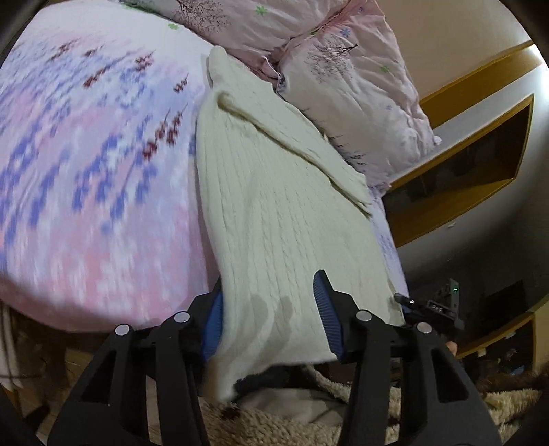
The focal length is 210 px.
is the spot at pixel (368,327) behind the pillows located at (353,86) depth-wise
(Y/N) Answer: N
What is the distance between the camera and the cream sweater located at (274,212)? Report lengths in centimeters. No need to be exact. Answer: Judging by eye, the cream sweater located at (274,212) is 18 cm from the camera.
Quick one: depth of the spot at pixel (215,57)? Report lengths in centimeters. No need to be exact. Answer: Looking through the camera, the spot at pixel (215,57) is about 23 cm away.
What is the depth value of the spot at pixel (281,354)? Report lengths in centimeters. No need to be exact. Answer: In this image, the depth of the spot at pixel (281,354) is roughly 13 cm.
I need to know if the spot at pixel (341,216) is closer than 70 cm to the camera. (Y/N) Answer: Y
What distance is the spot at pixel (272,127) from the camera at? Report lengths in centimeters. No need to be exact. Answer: Measured from the camera, the spot at pixel (272,127) is 25 cm away.
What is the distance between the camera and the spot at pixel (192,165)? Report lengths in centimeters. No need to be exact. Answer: The spot at pixel (192,165) appears at a camera distance of 15 cm.
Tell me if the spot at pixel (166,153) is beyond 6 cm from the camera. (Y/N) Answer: Y
